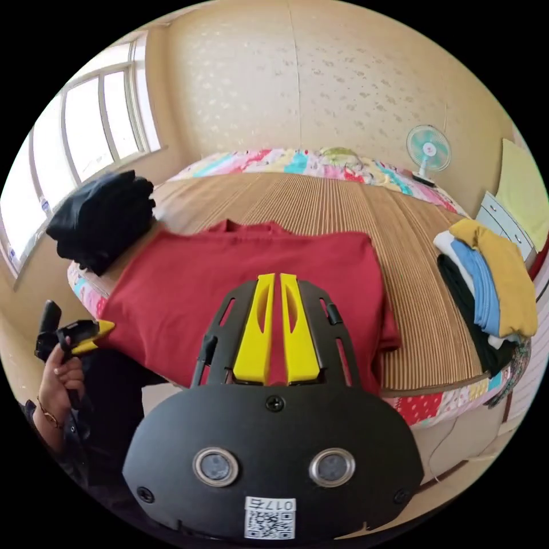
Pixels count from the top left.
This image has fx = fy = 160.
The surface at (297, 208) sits 49cm from the camera.
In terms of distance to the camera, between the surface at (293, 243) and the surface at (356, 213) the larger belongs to the surface at (356, 213).
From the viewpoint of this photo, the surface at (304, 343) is 7cm away.
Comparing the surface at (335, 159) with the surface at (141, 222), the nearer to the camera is the surface at (141, 222).
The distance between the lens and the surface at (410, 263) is 32cm.
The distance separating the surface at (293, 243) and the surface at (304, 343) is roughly 29cm.
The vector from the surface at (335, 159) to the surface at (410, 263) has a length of 102cm.
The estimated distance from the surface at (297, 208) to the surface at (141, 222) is 59cm.
